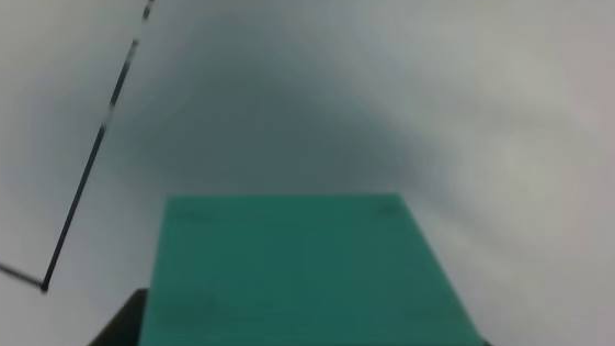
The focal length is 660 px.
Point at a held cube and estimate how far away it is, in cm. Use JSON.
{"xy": [297, 302], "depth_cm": 9.9}
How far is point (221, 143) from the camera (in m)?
0.24
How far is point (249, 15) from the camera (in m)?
0.23
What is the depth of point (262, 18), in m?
0.23
